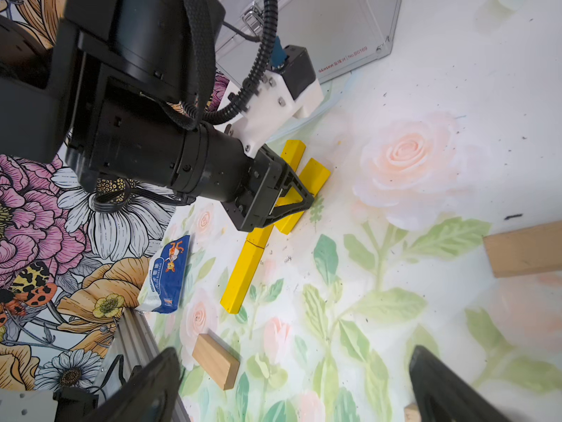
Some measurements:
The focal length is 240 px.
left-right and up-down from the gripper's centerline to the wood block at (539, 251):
Right 15.1 cm, up 0.7 cm
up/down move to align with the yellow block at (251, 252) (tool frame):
Down 9.4 cm
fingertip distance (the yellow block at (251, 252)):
23.6 cm
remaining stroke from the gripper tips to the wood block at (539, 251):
6.1 cm
